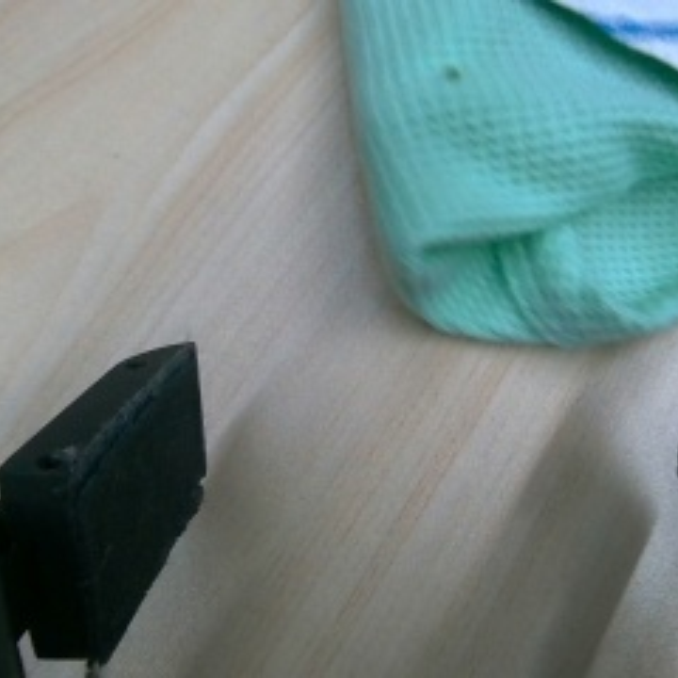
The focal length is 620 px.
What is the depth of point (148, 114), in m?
0.134
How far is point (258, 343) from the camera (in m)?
0.117
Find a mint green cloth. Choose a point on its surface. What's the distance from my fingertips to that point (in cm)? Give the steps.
Where the fingertips would meet: at (442, 380), depth ~ 11.4 cm
Mint green cloth: at (591, 196), depth ~ 11.4 cm
Forward = object depth - fingertip depth = 11.4 - 11.4 = 0.0 cm
Right of the fingertips ~ 2.8 cm
Down from the fingertips ~ -3.4 cm
Total distance = sqrt(forward**2 + right**2 + down**2) = sqrt(0.0**2 + 2.8**2 + (-3.4)**2) = 4.4 cm
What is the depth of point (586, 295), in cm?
11.5
